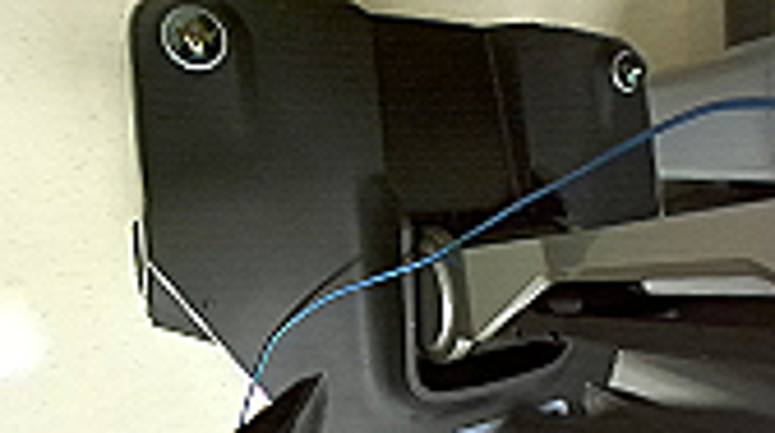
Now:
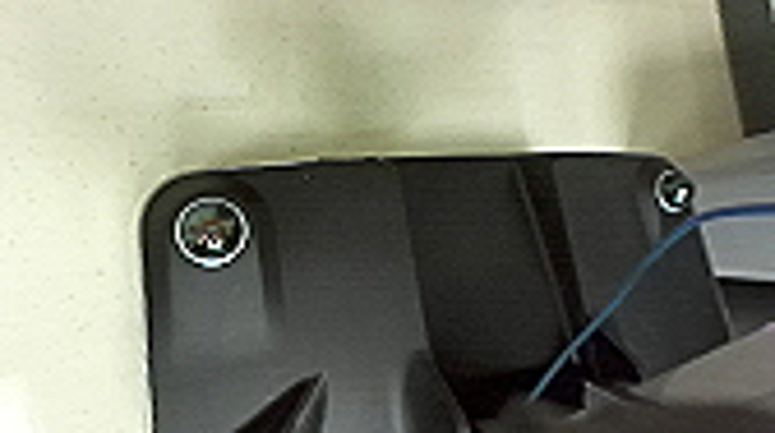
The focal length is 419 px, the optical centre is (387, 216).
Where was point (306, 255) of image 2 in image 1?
[281, 75]
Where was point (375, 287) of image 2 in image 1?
[342, 113]
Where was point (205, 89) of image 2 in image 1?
out of view
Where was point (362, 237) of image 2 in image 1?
[332, 67]
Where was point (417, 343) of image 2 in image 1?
[376, 168]
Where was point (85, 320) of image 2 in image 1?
[77, 158]
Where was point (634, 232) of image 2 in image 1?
[585, 104]
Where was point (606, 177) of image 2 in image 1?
[567, 50]
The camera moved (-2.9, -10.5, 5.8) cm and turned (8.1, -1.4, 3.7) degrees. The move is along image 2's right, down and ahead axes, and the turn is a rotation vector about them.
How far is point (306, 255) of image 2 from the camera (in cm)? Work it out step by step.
Match in image 1: (281, 75)
Lens distortion: small
Without the rotation = (281, 75) rotated by (-8.1, 1.4, -3.7) degrees = (289, 145)
Shift in y = 145 - 255 = -110 px
Pixels from centre = 145 - 216 = -71 px
Depth = (focal length * move down - pixels from centre * move ahead) / shift = (419 * (-10.5) - (-71) * 5.8) / (-110) = (-4399.5 - (-411.8)) / (-110) = -3987.7 / (-110) = 36.3 cm
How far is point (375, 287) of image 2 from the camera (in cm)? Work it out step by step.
Match in image 1: (342, 113)
Lens distortion: small
Without the rotation = (342, 113) rotated by (-8.1, 1.4, -3.7) degrees = (349, 177)
Shift in y = 177 - 287 = -110 px
Pixels from centre = 177 - 216 = -39 px
Depth = (focal length * move down - pixels from centre * move ahead) / shift = (419 * (-10.5) - (-39) * 5.8) / (-110) = (-4399.5 - (-226.2)) / (-110) = -4173.3 / (-110) = 37.9 cm
